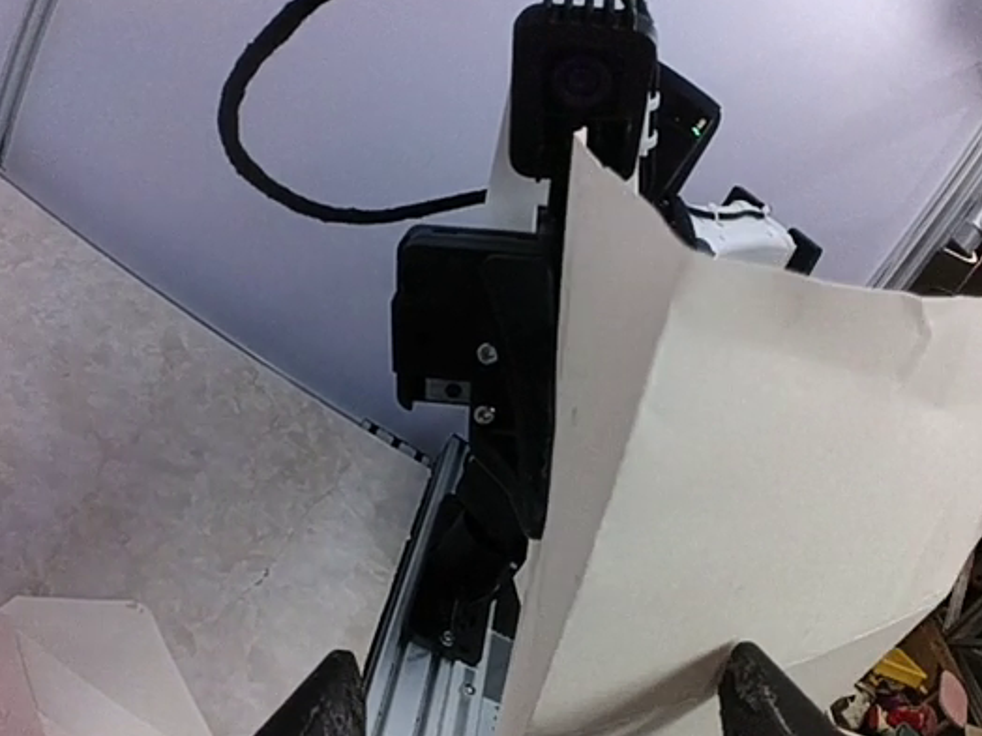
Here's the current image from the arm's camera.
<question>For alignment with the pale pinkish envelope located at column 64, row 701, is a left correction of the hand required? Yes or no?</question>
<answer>yes</answer>
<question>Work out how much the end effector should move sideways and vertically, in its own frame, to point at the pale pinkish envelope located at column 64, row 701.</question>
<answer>271 mm left, 215 mm down</answer>
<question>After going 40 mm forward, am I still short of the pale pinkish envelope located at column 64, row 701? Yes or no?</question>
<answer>yes</answer>
